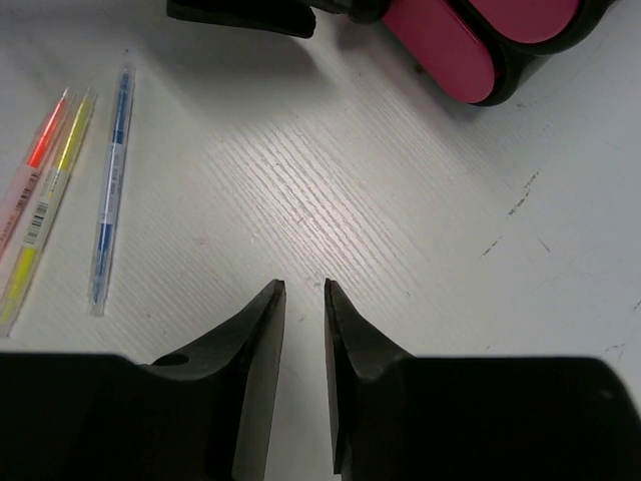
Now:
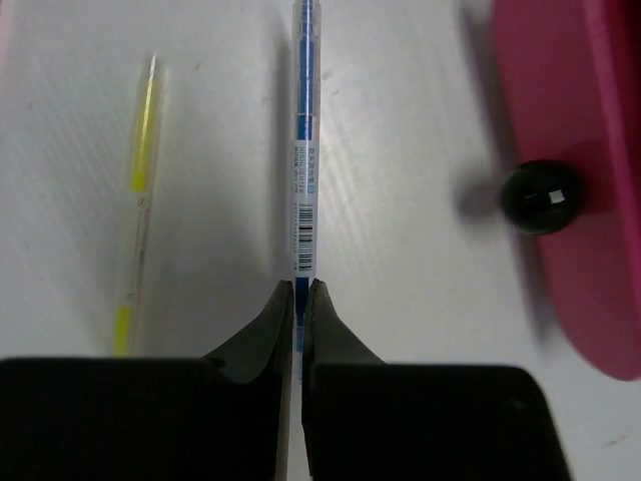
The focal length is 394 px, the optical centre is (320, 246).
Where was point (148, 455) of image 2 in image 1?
on the gripper
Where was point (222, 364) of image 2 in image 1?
on the gripper
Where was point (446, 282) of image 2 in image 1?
[262, 163]
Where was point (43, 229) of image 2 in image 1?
out of view
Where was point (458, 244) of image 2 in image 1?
[259, 133]
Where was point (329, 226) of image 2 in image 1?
[157, 152]
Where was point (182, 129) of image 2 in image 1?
[37, 122]
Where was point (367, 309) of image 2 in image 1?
[208, 201]
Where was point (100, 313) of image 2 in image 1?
[12, 262]
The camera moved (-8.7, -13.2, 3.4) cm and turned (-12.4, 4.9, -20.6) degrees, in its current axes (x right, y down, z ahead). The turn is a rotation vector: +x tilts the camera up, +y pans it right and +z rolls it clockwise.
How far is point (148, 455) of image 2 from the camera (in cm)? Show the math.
In image 1: it moves with the camera, so can't triangulate
Depth by eye ≈ 2.9 cm
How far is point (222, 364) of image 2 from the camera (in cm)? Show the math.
In image 1: it moves with the camera, so can't triangulate
Depth by eye ≈ 7.4 cm
